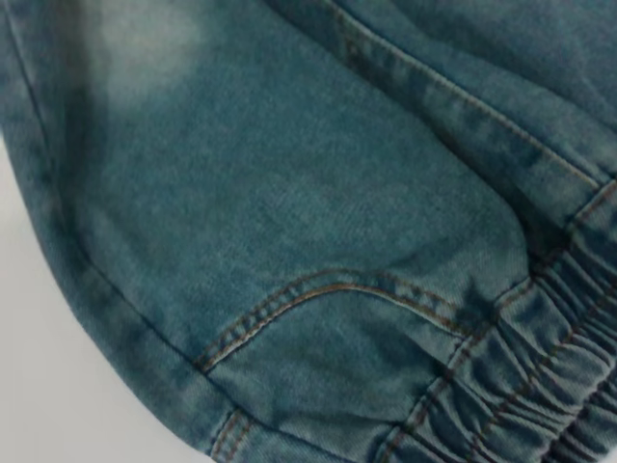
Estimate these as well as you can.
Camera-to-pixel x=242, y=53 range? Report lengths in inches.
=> 11.9in.
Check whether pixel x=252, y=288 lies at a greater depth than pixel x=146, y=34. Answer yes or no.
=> No.
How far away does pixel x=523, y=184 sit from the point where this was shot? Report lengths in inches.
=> 10.0in.
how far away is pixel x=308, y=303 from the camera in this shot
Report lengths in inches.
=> 10.5in.
